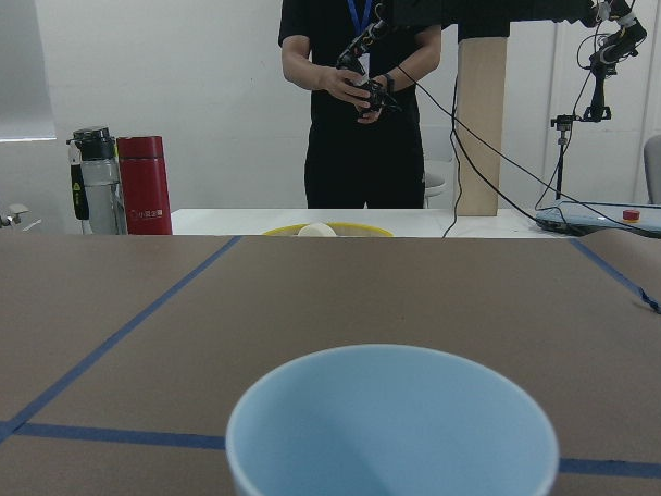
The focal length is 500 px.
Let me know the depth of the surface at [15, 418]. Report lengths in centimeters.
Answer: 27.7 cm
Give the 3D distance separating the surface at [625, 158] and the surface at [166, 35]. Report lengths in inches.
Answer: 88.8 in
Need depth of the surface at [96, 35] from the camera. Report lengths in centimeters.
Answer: 243.2 cm
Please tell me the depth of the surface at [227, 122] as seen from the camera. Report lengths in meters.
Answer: 2.511 m
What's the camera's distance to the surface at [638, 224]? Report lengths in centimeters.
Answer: 93.5 cm
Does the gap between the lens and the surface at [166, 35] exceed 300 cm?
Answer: No
